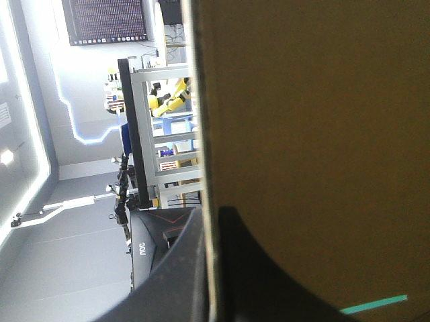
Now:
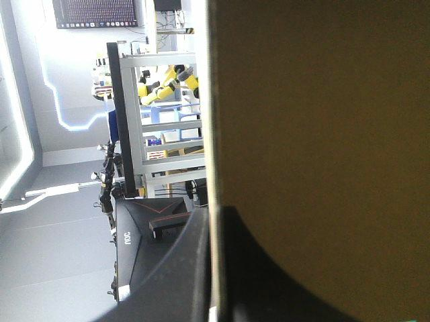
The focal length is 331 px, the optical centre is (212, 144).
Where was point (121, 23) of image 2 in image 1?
[131, 38]
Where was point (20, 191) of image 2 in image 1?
[38, 205]
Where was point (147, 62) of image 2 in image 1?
[158, 76]
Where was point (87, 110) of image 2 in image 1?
[100, 123]
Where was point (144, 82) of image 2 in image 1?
[155, 94]
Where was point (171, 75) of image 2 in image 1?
[181, 87]
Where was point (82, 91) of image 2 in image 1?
[95, 105]
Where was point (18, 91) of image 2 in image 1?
[34, 108]
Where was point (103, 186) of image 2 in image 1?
[118, 198]
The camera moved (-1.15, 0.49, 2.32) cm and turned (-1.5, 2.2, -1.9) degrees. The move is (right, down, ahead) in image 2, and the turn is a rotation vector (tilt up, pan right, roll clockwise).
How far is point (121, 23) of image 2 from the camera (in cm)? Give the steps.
Match in image 1: (131, 38)
Lens distortion: small
Corrected for the turn = (131, 38) rotated by (1.5, -2.2, 1.9) degrees = (120, 24)
Parallax in x = 120 − 121 = -1 px, too small to triangulate
Depth by eye ≈ 533.4 cm
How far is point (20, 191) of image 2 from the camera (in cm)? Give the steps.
Match in image 1: (38, 205)
Lens distortion: small
Corrected for the turn = (38, 205) rotated by (1.5, -2.2, 1.9) degrees = (20, 191)
Parallax in x = 20 − 20 = 0 px, too small to triangulate
Depth by eye ≈ 503.1 cm
